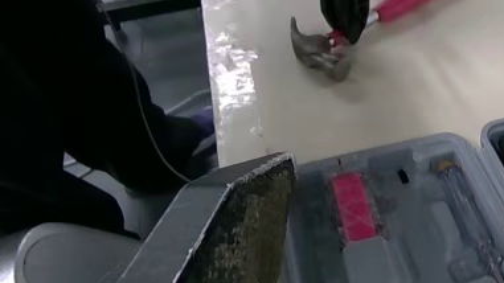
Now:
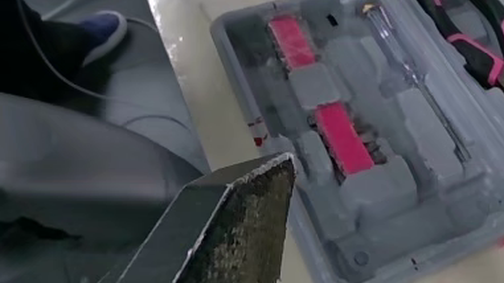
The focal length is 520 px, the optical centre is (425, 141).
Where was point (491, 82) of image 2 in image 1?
out of view
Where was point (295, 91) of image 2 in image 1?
[348, 273]
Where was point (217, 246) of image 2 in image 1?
on the gripper
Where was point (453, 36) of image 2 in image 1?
out of view
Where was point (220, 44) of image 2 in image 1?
hidden
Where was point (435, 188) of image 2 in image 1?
out of view
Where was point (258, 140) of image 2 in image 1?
out of view
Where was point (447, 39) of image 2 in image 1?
out of view
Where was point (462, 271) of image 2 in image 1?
out of view
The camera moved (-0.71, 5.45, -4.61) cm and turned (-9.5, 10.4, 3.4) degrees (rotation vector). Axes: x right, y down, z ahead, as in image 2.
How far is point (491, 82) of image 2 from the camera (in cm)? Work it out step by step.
Match in image 1: out of view, so can't triangulate
Depth by eye ≈ 32.4 cm
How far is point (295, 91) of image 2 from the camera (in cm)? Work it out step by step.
Match in image 1: (348, 273)
Lens distortion: small
With the camera's turn undone = (348, 273) rotated by (9.5, -10.4, -3.4) degrees = (257, 195)
Disparity in y = 195 − 91 = 104 px
Pixels from centre = 195 − 141 = 54 px
Depth = (focal length × move down − pixels from centre × move ahead) ÷ disparity = (520 × 5.45 − 54 × (-4.61)) ÷ 104 = (2834 − (-248.94)) ÷ 104 = 3082.94 ÷ 104 = 29.6 cm
